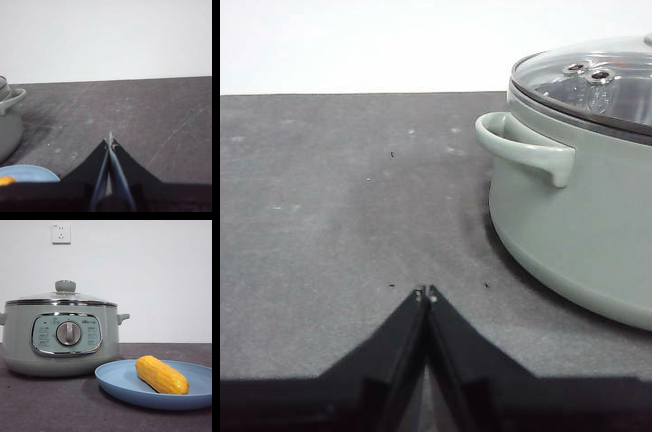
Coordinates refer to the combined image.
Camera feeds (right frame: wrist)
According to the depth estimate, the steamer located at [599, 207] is 22.9 cm from the camera.
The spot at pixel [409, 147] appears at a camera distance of 53.1 cm.
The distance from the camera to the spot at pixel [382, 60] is 73.0 cm.
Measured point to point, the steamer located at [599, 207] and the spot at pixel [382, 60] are 60.0 cm apart.
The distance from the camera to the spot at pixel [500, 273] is 32.2 cm.
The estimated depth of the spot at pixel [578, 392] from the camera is 5.5 cm.
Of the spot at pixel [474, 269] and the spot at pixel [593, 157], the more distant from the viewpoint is the spot at pixel [474, 269].
